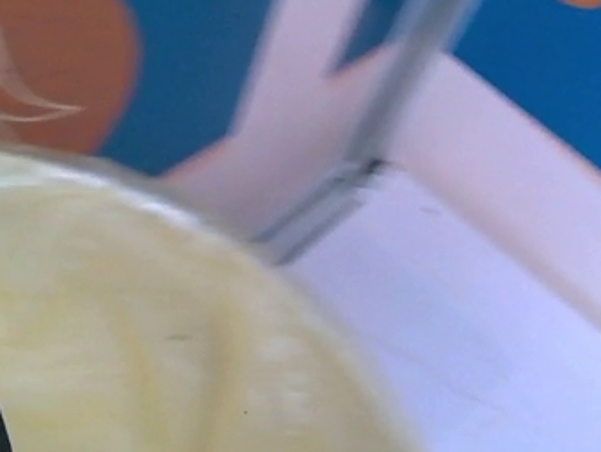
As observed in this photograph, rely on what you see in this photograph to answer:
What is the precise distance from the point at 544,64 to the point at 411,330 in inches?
9.79

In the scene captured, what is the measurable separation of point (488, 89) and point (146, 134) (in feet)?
1.15

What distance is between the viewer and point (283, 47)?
1.444 feet

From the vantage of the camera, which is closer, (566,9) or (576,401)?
(566,9)

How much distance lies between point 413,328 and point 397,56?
9.43 inches

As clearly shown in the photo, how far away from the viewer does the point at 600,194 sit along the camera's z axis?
59.7 centimetres

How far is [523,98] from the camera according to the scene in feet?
1.96

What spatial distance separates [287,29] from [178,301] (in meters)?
0.24

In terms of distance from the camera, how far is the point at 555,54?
55.9 cm

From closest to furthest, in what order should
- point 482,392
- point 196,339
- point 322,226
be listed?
point 196,339, point 482,392, point 322,226

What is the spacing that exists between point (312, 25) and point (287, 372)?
0.29 m

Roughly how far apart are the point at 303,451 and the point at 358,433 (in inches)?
1.04

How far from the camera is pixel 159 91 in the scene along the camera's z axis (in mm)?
360

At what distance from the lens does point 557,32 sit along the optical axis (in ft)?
1.80

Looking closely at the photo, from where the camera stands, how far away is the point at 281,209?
2.118ft

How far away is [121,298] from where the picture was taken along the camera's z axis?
23.8 cm

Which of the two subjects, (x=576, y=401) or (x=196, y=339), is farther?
(x=576, y=401)

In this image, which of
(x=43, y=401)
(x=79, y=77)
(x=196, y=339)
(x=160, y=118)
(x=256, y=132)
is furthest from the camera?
(x=256, y=132)

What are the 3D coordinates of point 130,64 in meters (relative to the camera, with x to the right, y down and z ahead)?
(-0.078, -0.075, 0.324)

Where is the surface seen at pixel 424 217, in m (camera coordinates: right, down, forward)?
(0.119, -0.008, 0.670)

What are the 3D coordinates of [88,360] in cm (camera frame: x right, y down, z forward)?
(-7.5, 4.7, 25.7)

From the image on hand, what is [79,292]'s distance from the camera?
237mm

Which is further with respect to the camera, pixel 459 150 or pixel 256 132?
pixel 459 150
